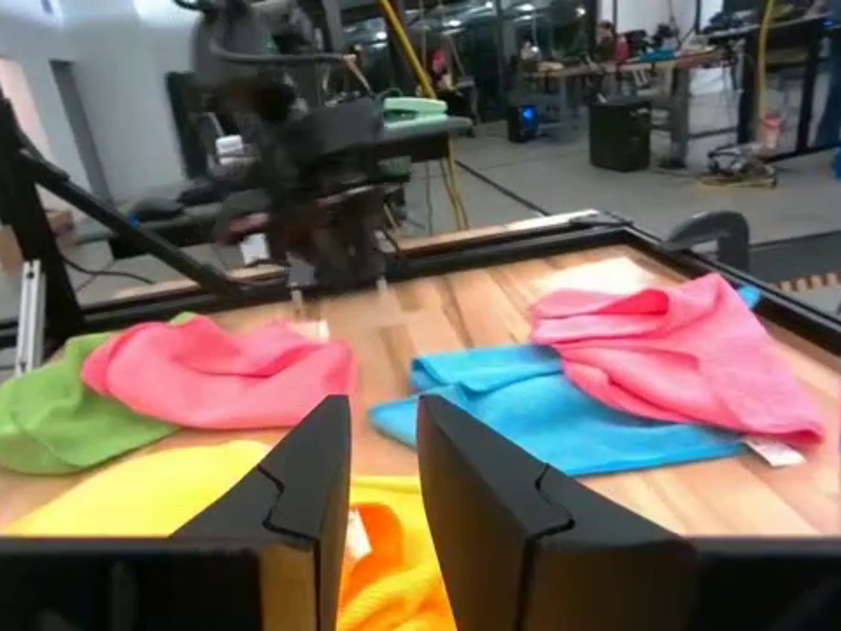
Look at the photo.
Question: Along the tool's pointing axis, how far past the tip is the cloth at (503, 382)?
A. 0.27 metres
B. 0.11 metres
C. 0.17 metres
Answer: A. 0.27 metres

Question: how far ahead along the gripper direction is the white tag at (780, 454)
A. 0.62 metres
B. 0.19 metres
C. 0.42 metres
D. 0.28 metres
Answer: B. 0.19 metres

Question: Does reaching the white tag at (780, 454) mean moving the hand left or right?
A. left
B. right
Answer: B. right

Question: What forward advance puts the fingertips level with the pink towel at (204, 377)?
A. 0.68 metres
B. 1.33 metres
C. 0.35 metres
Answer: C. 0.35 metres

Question: Is the pink towel at (204, 377) leftward or rightward of the gripper?
A. right
B. left
Answer: B. left

